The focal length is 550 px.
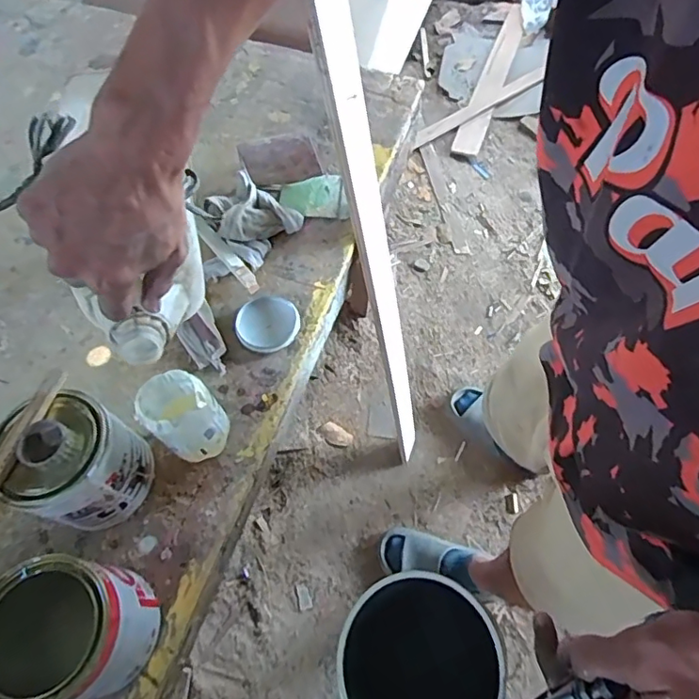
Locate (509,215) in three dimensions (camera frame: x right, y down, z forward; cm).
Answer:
(52.1, -43.6, 173.9)

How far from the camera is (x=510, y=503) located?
4.698 ft

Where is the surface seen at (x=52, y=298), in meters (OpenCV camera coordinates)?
(-0.386, -0.068, 0.718)

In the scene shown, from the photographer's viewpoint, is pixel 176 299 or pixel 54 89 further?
pixel 54 89

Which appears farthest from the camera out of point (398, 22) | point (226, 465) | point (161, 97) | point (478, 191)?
point (398, 22)

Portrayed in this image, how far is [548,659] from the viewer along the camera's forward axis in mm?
367

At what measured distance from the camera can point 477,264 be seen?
1.663 meters

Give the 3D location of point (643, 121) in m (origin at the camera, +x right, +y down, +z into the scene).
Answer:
(0.146, -0.113, 0.260)

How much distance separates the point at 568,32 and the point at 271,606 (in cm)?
129.9

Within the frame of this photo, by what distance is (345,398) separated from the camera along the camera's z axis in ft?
4.927

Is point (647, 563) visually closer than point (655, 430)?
No

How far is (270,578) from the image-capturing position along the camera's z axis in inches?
52.05

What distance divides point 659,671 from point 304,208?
650mm

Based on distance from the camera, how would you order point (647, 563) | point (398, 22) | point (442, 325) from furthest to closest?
point (398, 22) → point (442, 325) → point (647, 563)

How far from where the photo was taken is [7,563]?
59.3cm

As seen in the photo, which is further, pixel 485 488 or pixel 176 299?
pixel 485 488

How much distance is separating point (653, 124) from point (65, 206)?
346 mm

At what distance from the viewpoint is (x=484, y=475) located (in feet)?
4.820

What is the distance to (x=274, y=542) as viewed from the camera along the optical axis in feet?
4.435

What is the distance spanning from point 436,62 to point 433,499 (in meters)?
1.592

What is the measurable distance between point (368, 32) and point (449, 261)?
111.5 centimetres

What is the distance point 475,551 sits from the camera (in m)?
1.308

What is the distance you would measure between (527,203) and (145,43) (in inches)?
63.51
